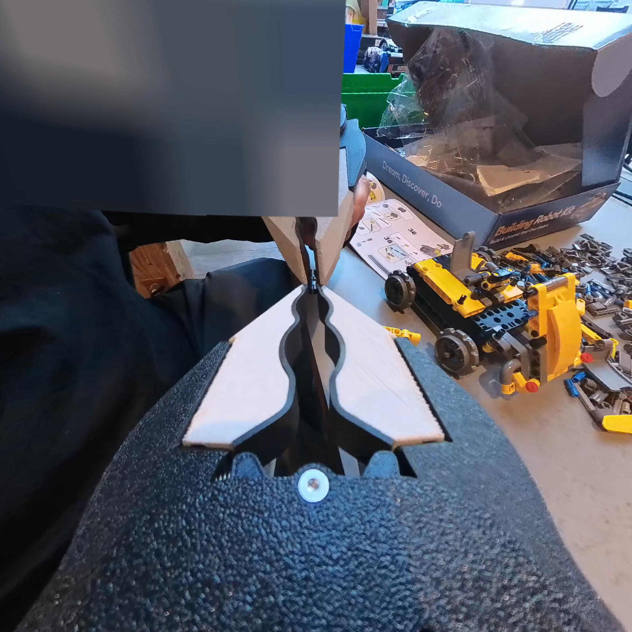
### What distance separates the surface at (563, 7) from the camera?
209.6 centimetres

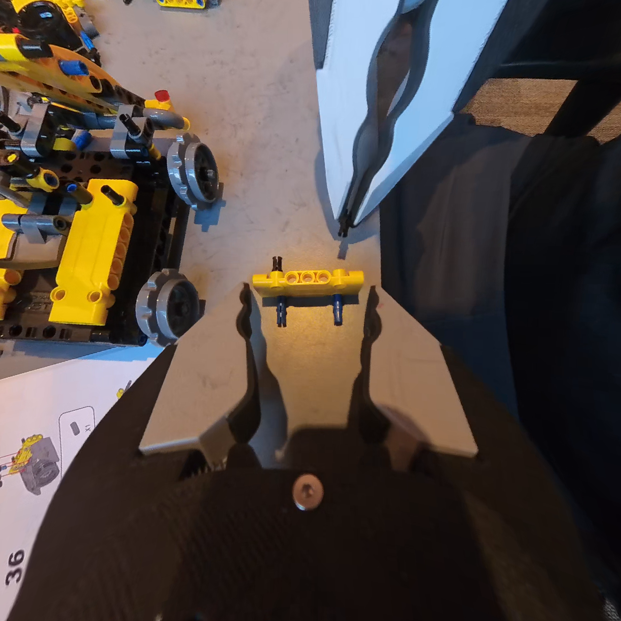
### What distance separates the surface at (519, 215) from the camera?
23.3 centimetres

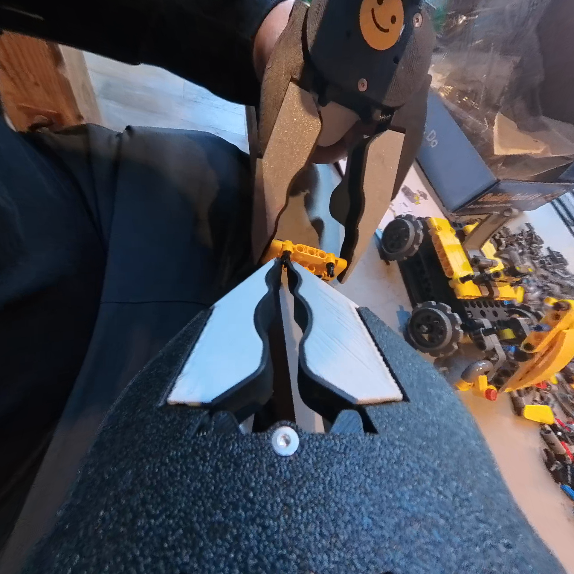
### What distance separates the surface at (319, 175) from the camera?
23.7 centimetres

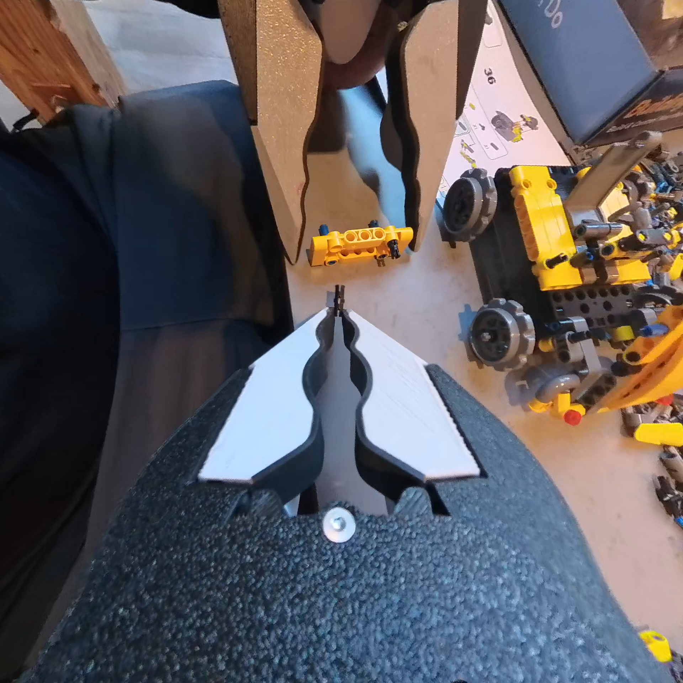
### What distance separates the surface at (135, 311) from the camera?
21.5 centimetres

